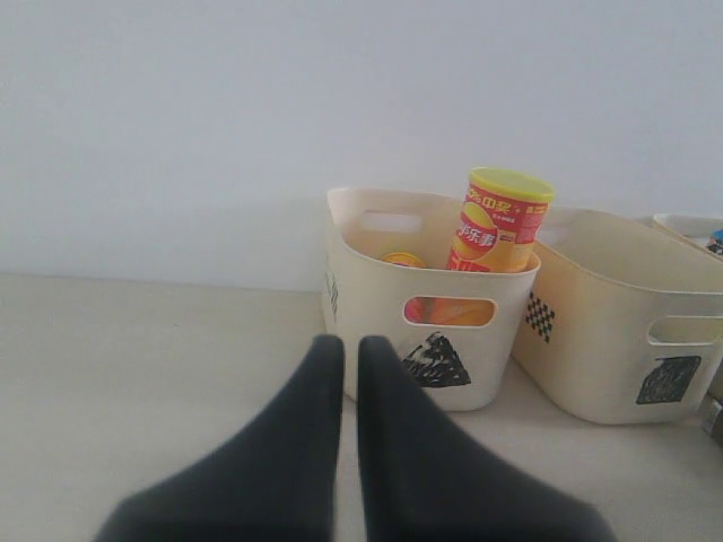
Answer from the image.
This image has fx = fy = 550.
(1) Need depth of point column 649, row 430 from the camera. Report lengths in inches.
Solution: 20.0 inches
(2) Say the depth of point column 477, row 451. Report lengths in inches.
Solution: 2.9 inches
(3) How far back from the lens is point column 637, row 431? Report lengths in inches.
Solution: 19.8 inches
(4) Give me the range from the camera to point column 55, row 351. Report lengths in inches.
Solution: 20.3 inches
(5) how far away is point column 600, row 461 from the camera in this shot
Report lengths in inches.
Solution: 18.0 inches
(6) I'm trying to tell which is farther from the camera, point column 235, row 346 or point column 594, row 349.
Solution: point column 235, row 346
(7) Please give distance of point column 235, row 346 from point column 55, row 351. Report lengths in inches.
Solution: 6.3 inches
